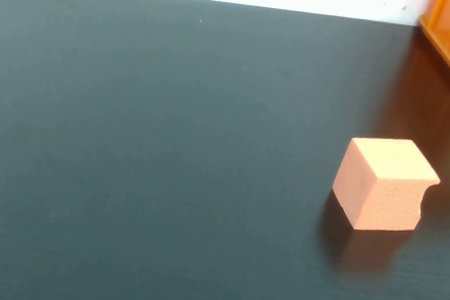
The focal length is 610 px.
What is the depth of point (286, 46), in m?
0.508
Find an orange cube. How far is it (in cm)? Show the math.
Location: (385, 177)
Opposite edges: (334, 182), (430, 186)
Size in pixels = √((430 - 334)² + (186 - 182)²) = 96 px
Actual size ≈ 5.2 cm
Depth = focal length × actual size / size in pixels = 610 × 5.2 / 96 = 33.0 cm
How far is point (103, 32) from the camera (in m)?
0.485
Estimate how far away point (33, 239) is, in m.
0.303
